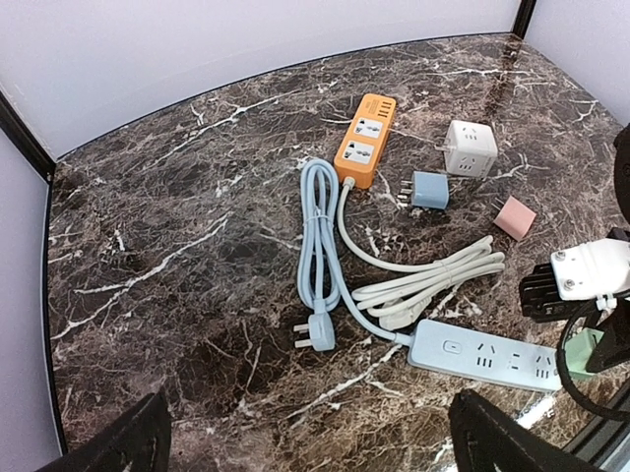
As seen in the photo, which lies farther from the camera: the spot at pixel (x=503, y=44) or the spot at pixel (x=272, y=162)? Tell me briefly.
The spot at pixel (x=503, y=44), I'd say.
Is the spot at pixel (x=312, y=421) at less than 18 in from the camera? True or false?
True
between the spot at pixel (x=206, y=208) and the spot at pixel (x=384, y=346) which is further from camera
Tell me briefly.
It would be the spot at pixel (x=206, y=208).
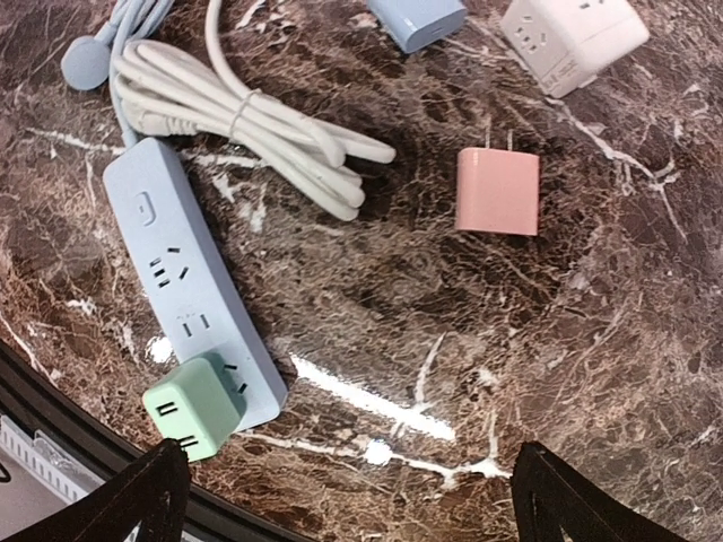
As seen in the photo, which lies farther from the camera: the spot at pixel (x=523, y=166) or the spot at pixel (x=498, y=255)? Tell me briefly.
The spot at pixel (x=498, y=255), I'd say.
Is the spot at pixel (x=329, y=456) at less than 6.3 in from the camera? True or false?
False
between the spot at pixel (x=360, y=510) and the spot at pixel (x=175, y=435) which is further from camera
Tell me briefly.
It would be the spot at pixel (x=360, y=510).
